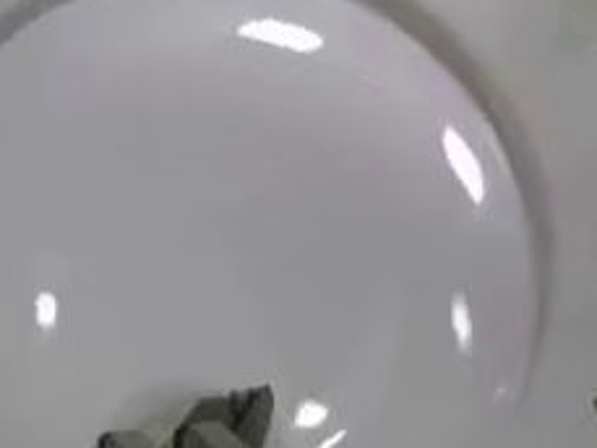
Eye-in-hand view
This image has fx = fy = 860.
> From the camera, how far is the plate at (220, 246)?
17.6 inches
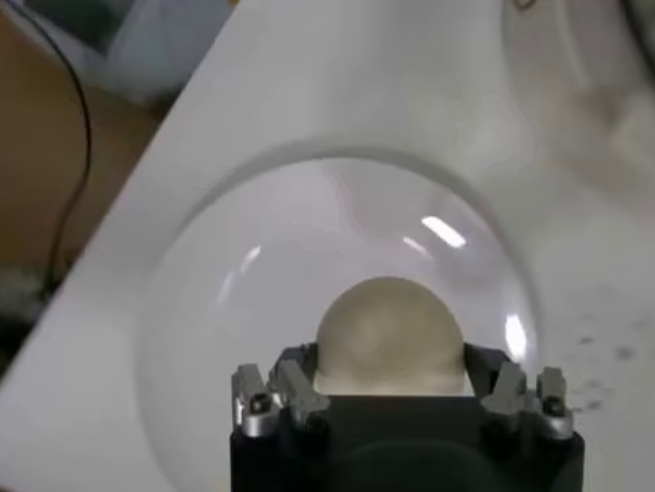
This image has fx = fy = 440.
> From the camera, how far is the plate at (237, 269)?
14.3 inches
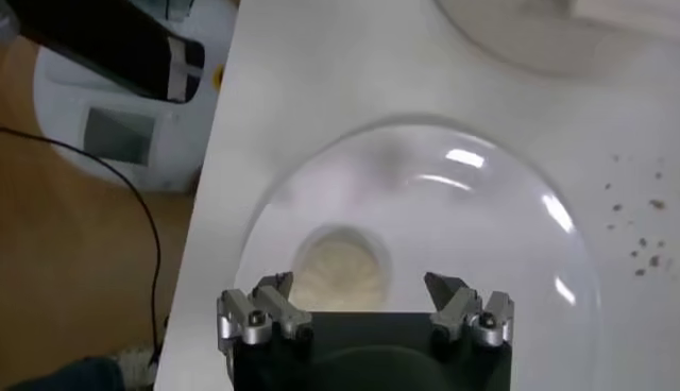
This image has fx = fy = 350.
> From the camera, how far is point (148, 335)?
39.5 inches
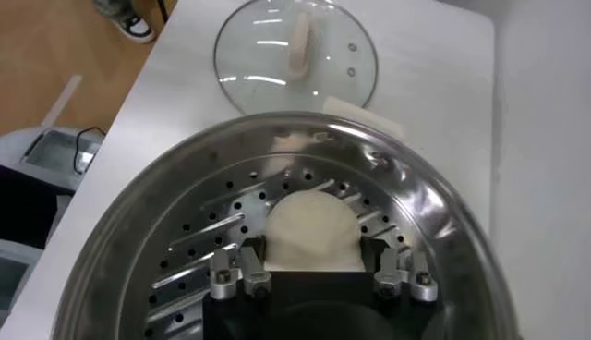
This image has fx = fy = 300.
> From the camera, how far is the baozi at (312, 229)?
8.8 inches
